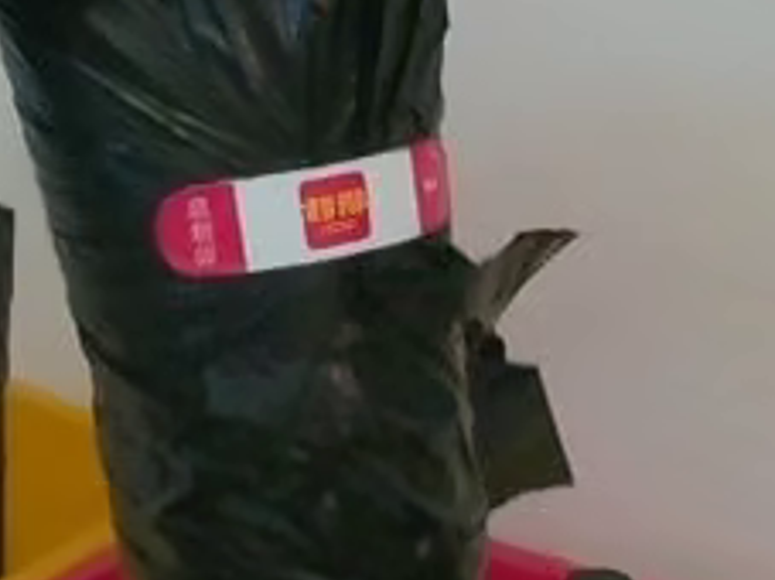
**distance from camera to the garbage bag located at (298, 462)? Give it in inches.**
The garbage bag located at (298, 462) sits about 5.8 inches away.

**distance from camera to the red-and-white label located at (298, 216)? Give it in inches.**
The red-and-white label located at (298, 216) sits about 5.6 inches away.

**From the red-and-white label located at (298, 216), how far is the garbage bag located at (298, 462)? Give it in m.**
0.027 metres or so.

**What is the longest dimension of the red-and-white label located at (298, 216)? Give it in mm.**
Roughly 33 millimetres.

